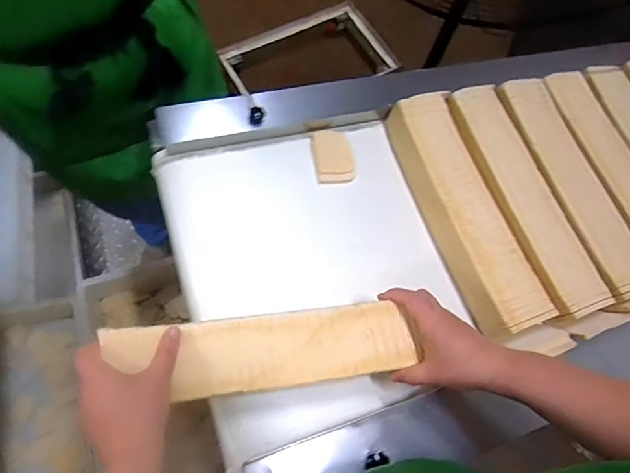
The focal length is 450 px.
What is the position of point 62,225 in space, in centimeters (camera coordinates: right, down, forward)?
(-80.8, -3.6, 136.8)

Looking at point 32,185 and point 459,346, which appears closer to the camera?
point 459,346

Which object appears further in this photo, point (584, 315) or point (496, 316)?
point (584, 315)

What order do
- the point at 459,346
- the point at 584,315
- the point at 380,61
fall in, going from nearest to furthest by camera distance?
the point at 459,346 < the point at 584,315 < the point at 380,61

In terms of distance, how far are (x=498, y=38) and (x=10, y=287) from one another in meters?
1.791

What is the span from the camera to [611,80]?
758 millimetres

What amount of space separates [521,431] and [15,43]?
73.5 cm

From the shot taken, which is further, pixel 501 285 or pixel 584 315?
pixel 584 315

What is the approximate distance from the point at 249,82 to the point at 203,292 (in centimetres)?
177.1

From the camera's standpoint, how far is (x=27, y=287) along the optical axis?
4.066 feet

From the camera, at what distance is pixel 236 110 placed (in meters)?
0.653

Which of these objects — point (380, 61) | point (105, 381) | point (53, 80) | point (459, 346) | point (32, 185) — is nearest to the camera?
point (105, 381)

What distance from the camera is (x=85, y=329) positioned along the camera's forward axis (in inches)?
47.36

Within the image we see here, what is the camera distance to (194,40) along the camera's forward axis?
0.640m

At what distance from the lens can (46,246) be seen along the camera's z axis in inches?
53.30

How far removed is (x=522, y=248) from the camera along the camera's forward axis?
2.001 feet

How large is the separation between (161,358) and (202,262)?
0.192 meters

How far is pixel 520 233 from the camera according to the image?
0.619 metres

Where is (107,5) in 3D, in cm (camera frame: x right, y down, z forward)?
(-24.2, -26.8, 49.8)

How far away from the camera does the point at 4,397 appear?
1168 mm

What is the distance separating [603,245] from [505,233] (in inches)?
6.33

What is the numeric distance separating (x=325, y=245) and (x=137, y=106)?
0.344 metres

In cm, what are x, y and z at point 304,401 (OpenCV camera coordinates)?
(-1.5, 19.3, 52.9)
